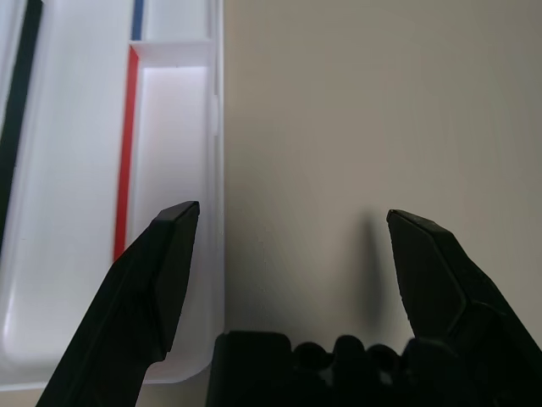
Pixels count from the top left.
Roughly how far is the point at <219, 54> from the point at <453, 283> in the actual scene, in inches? 5.1 inches
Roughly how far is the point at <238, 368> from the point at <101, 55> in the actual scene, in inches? 5.9 inches
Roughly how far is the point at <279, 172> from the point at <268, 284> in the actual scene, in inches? 1.8 inches
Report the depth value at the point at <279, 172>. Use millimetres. 140 millimetres
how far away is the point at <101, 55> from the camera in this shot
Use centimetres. 14.9 centimetres
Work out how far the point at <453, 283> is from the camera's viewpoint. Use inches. 3.1 inches
